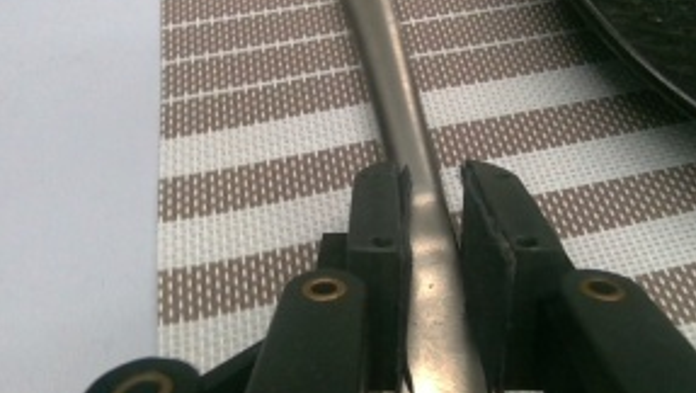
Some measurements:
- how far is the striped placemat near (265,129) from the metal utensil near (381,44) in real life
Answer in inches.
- Estimated: 1.4 inches.
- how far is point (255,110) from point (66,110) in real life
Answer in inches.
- Estimated: 1.9 inches.
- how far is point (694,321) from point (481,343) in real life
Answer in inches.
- Estimated: 1.9 inches.
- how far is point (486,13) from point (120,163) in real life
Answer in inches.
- Estimated: 4.0 inches.
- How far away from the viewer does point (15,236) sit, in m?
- Close to 0.119 meters.
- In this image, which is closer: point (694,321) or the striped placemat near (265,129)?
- Point (694,321) is nearer.
